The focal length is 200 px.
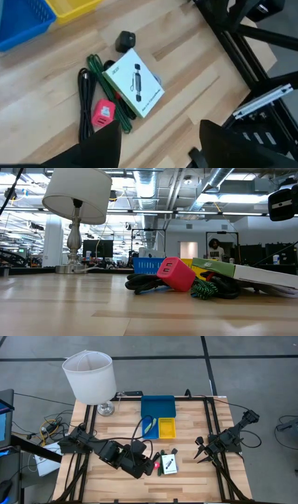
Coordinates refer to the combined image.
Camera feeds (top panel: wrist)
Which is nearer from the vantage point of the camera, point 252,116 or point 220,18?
point 220,18

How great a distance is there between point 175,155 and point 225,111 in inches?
7.79

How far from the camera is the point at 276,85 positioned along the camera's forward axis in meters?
0.54

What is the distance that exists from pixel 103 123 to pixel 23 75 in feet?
0.55

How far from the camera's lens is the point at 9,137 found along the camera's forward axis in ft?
1.03

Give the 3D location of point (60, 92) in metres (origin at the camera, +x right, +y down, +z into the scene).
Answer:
(-0.167, 0.017, 0.364)

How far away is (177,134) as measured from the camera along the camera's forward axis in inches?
17.81

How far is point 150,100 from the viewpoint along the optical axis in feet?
1.32

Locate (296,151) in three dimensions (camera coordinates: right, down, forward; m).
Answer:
(0.463, 0.211, 0.605)

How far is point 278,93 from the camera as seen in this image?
1.673 feet

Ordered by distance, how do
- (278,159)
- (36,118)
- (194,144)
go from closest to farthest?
(278,159)
(36,118)
(194,144)

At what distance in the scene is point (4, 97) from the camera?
0.32m

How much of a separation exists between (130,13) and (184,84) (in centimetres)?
21.5

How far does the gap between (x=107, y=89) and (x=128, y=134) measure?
0.10 metres

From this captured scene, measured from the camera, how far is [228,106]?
543 millimetres

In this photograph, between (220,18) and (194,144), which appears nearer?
(220,18)

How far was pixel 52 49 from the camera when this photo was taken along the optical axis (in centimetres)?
37.5

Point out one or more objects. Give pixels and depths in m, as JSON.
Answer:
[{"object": "white card", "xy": [134, 82], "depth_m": 0.388}]
